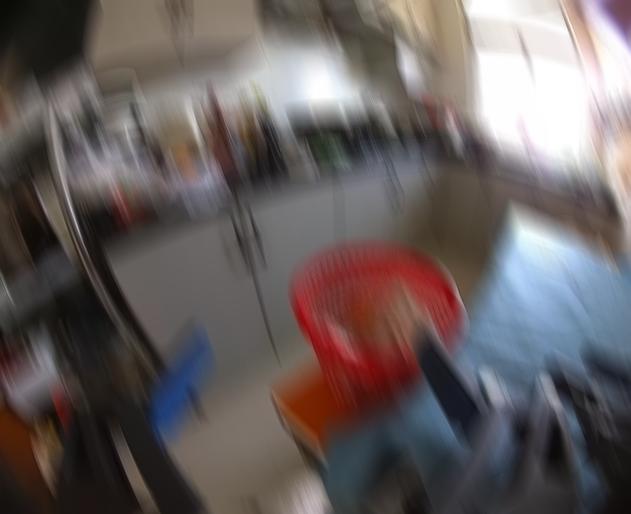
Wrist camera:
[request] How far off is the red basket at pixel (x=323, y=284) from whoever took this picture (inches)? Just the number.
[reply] 13.6
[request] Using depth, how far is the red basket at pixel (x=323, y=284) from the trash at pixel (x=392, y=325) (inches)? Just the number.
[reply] 4.4
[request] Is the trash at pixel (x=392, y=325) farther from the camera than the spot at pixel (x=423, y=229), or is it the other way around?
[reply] spot at pixel (x=423, y=229)
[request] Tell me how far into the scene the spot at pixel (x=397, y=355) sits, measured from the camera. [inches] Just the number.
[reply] 7.8
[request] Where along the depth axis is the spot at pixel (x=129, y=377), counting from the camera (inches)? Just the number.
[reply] 26.6
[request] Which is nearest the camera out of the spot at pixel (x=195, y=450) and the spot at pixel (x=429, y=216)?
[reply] spot at pixel (x=195, y=450)
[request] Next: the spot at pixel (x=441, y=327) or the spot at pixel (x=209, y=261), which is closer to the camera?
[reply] spot at pixel (x=441, y=327)
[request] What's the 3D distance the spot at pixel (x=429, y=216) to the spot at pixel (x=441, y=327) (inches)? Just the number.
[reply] 57.7
